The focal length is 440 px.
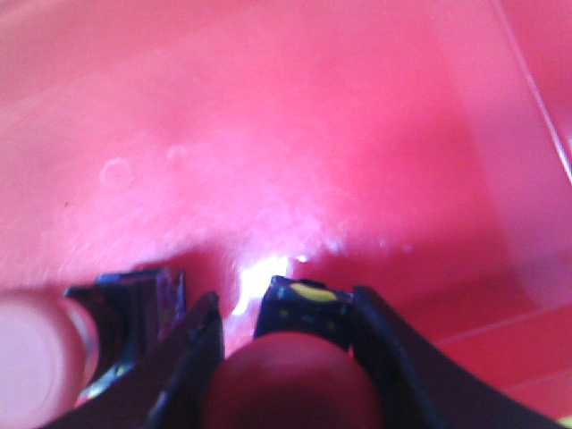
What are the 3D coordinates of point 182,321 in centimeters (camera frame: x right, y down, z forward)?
(-2.2, 2.6, 9.7)

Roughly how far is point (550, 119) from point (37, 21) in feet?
0.745

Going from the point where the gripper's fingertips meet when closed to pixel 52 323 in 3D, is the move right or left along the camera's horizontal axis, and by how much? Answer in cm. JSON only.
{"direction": "left", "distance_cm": 6.2}

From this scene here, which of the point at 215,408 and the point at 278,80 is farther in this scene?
the point at 278,80

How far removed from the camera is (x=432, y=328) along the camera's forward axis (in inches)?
6.65

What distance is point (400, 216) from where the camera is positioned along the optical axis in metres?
0.174

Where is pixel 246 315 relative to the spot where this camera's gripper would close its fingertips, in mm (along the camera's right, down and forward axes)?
(-18, 14, 66)

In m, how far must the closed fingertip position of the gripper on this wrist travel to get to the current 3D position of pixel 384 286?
0.068

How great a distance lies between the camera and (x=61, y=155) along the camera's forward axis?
204 mm

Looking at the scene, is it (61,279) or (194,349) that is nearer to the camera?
(194,349)

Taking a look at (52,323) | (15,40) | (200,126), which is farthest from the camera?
(15,40)

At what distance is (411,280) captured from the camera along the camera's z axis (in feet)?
0.562

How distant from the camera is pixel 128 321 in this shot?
0.497 ft

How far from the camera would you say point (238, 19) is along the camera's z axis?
192 millimetres

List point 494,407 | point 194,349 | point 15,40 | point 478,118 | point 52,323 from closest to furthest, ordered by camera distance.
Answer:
1. point 494,407
2. point 194,349
3. point 52,323
4. point 478,118
5. point 15,40

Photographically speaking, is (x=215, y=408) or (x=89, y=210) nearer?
(x=215, y=408)

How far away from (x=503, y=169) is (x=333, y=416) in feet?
0.404

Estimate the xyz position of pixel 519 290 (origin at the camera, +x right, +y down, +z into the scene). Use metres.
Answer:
(0.087, 0.032, 0.164)

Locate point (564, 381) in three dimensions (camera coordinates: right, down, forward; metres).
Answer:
(0.086, 0.054, 0.135)

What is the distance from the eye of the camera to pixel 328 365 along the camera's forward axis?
0.091m

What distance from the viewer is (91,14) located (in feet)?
0.675

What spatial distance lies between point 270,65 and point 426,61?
64 millimetres

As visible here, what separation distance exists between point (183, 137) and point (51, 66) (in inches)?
2.96

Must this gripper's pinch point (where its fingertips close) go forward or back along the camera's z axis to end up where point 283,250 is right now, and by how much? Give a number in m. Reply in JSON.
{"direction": "forward", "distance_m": 0.065}

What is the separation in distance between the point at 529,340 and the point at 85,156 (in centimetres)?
19.4

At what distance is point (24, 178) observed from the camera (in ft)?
0.678

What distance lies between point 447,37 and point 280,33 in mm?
68
